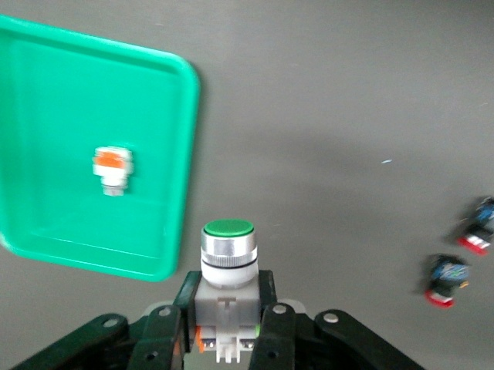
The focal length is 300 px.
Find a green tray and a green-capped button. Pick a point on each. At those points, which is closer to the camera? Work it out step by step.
Green tray: pixel (79, 92), depth ≈ 38.3 cm
Green-capped button: pixel (228, 227), depth ≈ 15.3 cm
Compare the depths: 15.3 < 38.3
Closer: green-capped button
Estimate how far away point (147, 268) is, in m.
0.464
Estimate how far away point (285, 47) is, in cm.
35.5
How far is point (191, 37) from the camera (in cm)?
35.4
